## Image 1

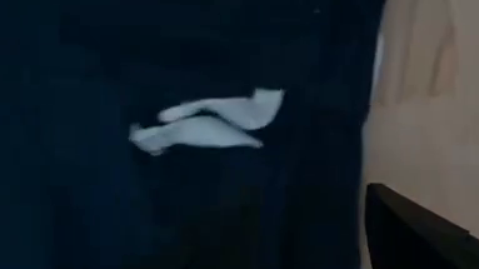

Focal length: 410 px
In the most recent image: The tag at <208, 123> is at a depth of 169 millimetres.
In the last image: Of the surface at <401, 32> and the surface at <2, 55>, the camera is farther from the surface at <2, 55>.
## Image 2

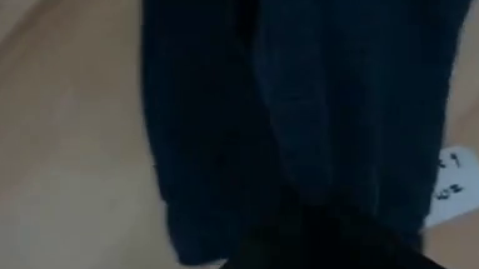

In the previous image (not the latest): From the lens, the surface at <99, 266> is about 177 millimetres away.
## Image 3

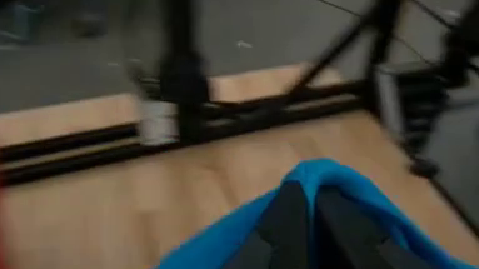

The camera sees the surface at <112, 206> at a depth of 641 millimetres.
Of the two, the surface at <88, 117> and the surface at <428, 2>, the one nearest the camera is the surface at <88, 117>.
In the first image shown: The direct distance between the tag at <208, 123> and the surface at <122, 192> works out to 47 millimetres.
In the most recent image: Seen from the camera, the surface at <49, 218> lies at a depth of 626 millimetres.
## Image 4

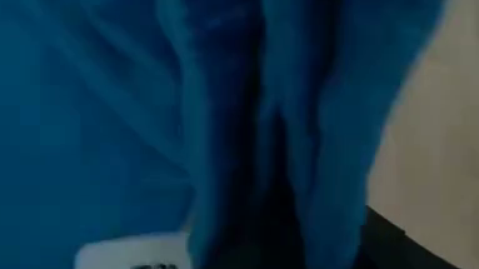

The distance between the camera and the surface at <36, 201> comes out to 159 millimetres.
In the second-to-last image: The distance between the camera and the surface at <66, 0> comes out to 3127 millimetres.
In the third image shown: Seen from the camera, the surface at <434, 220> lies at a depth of 616 millimetres.
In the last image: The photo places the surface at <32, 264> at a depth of 157 millimetres.
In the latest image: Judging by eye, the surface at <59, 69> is 163 millimetres from the camera.
